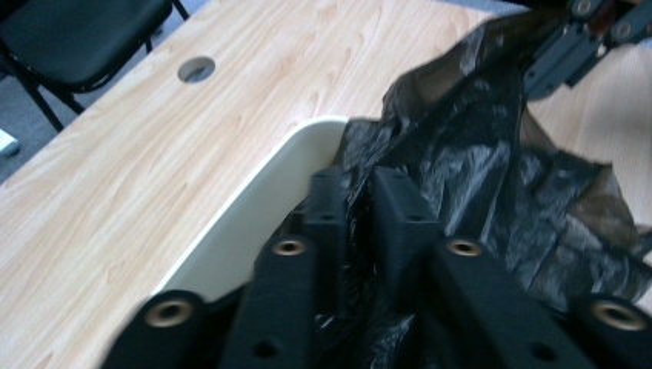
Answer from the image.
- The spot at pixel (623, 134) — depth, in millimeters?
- The depth is 326 mm.
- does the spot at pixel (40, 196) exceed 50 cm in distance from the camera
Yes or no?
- No.
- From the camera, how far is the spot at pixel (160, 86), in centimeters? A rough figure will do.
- That's 42 cm.
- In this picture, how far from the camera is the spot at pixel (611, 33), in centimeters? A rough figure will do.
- The camera is 16 cm from the spot at pixel (611, 33).
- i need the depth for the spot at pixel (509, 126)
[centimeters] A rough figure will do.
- The depth is 14 cm.
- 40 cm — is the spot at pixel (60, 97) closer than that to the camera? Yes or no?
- No.
